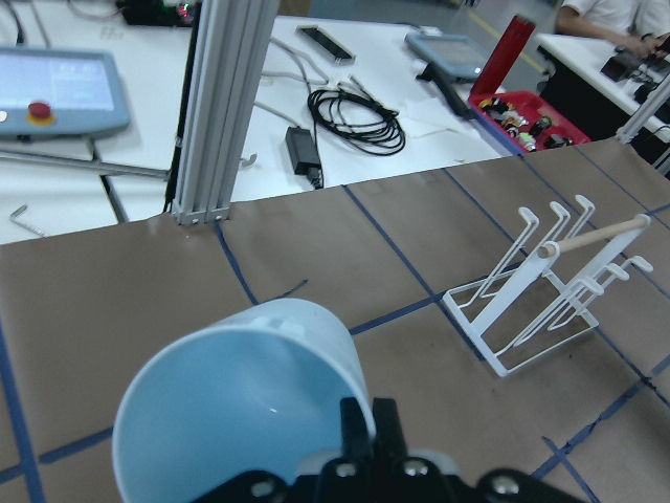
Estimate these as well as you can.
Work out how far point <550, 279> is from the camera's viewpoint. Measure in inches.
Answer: It's about 31 inches away.
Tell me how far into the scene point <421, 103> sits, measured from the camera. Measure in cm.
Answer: Maybe 123 centimeters.
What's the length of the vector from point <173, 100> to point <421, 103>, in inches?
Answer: 24 inches
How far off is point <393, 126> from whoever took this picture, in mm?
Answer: Estimated at 1094 millimeters.
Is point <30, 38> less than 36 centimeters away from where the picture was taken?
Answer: No
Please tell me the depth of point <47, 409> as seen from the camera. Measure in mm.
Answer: Roughly 423 millimeters from the viewpoint.
